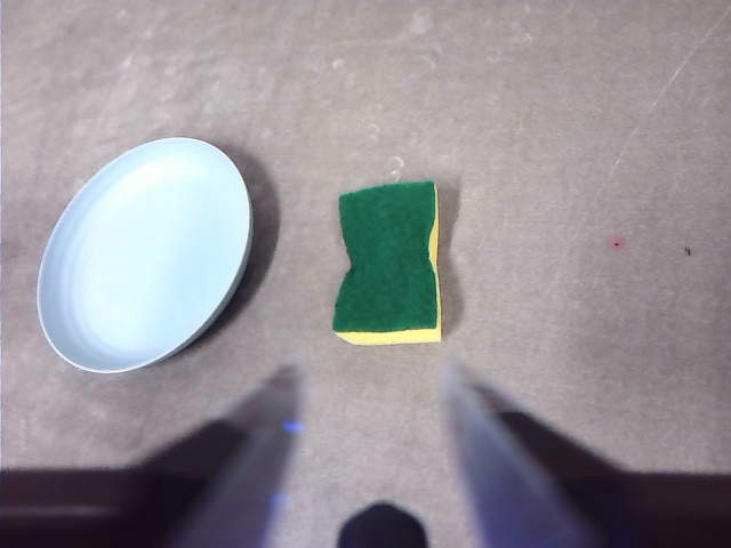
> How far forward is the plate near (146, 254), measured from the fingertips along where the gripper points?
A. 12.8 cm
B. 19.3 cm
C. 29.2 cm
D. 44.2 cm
C
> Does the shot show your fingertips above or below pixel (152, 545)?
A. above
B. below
A
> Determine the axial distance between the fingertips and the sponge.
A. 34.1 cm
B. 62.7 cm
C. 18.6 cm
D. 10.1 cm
C
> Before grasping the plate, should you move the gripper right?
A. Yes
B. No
B
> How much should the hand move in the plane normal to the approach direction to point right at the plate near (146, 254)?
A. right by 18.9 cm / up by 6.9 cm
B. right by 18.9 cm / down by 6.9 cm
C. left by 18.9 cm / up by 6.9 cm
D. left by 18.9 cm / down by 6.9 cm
D
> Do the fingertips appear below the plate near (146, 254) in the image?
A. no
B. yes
B
